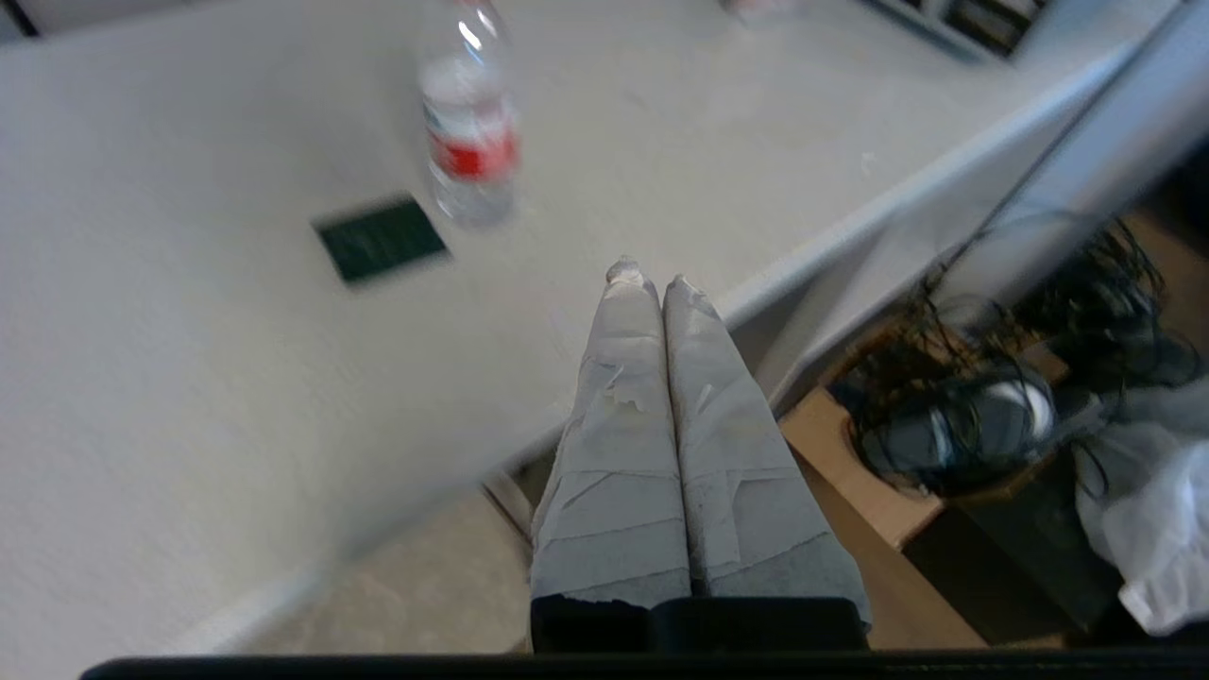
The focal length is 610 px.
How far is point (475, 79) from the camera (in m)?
0.397
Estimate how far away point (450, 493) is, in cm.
39.8
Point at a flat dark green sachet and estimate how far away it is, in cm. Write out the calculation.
Location: (381, 238)
Endpoints: (330, 256), (431, 223)
Span in the image = √((431 - 330)² + (256 - 223)²) = 106 px
Real span ≈ 8.4 cm
Depth = focal length · real span / span in the image = 610 · 8.4 / 106 = 48.3 cm
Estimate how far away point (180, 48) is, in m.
0.576
